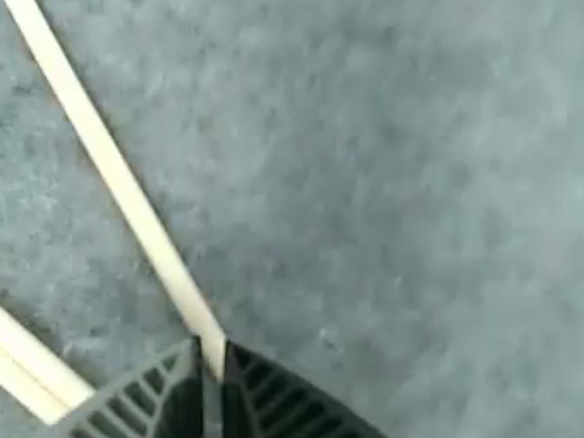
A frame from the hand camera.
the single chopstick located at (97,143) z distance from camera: 15.7 cm
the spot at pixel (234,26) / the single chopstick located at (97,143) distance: 3.9 cm
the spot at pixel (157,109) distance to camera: 16.2 cm
